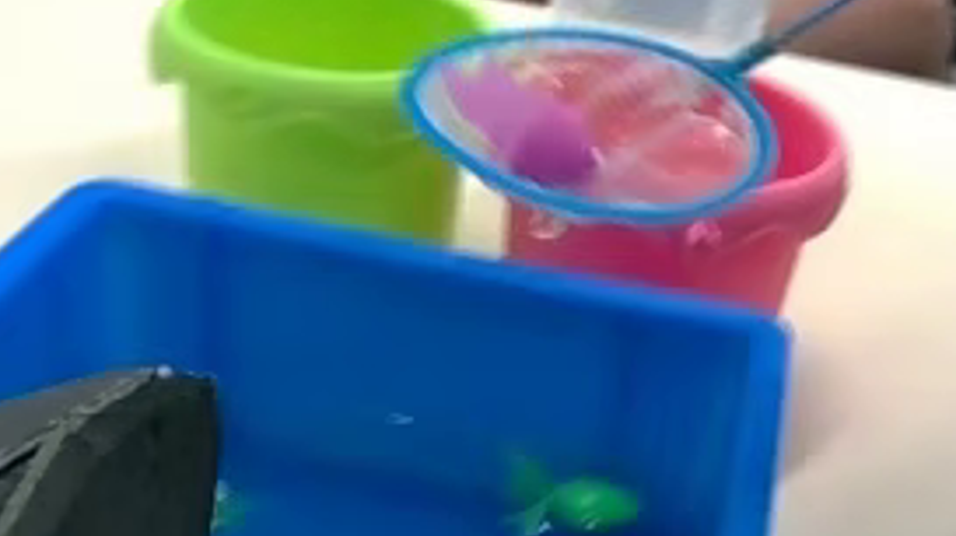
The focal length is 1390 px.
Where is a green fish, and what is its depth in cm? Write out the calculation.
Pixel: (586, 502)
Endpoints: (517, 497), (640, 504)
Size in the image = √((640 − 517)² + (504 − 497)²) = 123 px
Real size ≈ 3.4 cm
Depth = focal length × real size ÷ size in the image = 1390 × 3.4 ÷ 123 = 38.4 cm
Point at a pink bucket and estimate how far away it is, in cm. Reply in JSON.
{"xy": [733, 257], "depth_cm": 39.8}
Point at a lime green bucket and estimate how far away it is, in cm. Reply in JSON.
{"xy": [306, 148], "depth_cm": 43.1}
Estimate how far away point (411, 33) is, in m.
0.521
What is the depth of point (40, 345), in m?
0.348
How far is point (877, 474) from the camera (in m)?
0.440
